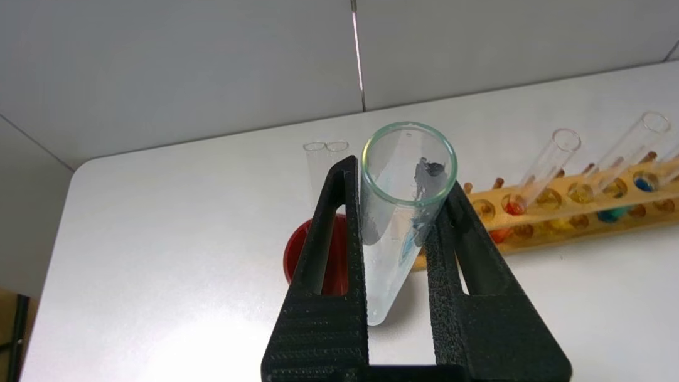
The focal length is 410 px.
the spot at pixel (651, 266) depth (from camera) ... 39.0 cm
camera depth of the spot at pixel (118, 203) ... 50.7 cm
the spot at pixel (511, 4) camera distance ... 40.4 cm
the spot at pixel (597, 51) depth value ... 47.5 cm
distance between the spot at pixel (269, 39) and the spot at pixel (597, 51) ... 39.1 cm
lens-to-spot at pixel (550, 264) distance ... 40.2 cm
the spot at pixel (269, 39) distance from viewpoint ... 41.2 cm
